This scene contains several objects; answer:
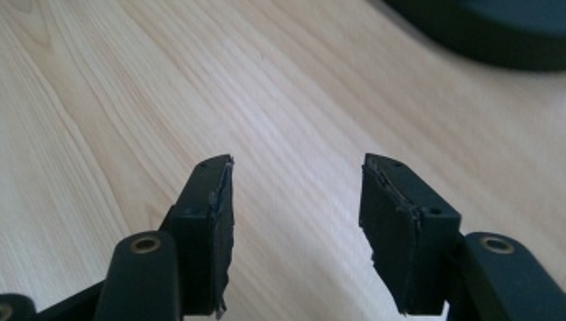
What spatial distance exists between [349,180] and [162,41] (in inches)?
5.62

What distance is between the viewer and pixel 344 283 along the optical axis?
15.6cm

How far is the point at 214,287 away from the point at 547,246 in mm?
153

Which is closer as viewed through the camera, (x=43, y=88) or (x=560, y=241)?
(x=560, y=241)

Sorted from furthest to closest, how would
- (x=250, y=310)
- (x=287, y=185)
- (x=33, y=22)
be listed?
1. (x=33, y=22)
2. (x=287, y=185)
3. (x=250, y=310)

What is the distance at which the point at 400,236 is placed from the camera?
79 millimetres

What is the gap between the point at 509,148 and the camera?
0.18m

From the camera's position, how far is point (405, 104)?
0.19 meters

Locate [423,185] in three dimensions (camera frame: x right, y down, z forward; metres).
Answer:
(0.033, 0.006, 0.085)

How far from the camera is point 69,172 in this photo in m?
0.19

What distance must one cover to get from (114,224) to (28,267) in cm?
4.5

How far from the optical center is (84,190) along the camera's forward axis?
0.18 metres

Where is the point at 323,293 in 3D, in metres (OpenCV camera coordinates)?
(0.017, 0.058, 0.155)

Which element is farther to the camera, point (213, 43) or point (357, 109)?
point (213, 43)

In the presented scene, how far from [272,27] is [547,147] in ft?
0.52

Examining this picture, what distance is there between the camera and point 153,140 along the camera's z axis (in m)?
0.19

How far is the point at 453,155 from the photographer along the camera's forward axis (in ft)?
0.58

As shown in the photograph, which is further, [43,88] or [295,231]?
[43,88]

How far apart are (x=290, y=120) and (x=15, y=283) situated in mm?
157

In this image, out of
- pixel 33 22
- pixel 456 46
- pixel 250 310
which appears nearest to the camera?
pixel 250 310

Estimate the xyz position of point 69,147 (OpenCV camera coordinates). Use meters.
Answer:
(-0.118, -0.007, 0.193)

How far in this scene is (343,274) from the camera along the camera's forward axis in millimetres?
158

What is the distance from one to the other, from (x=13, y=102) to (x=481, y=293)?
25.1 centimetres
